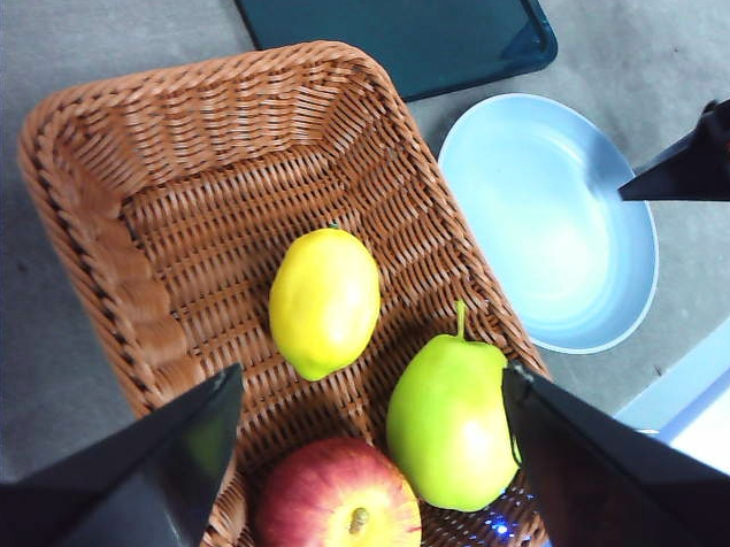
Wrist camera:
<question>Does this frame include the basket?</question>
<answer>Yes.</answer>
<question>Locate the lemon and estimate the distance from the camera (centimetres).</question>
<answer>x=323, y=299, 25 cm</answer>
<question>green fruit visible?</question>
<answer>Yes.</answer>
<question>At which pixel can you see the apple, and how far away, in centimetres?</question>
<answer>x=338, y=501, 22 cm</answer>
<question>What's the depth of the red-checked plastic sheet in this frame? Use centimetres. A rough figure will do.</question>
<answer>The camera can't see the red-checked plastic sheet from here.</answer>
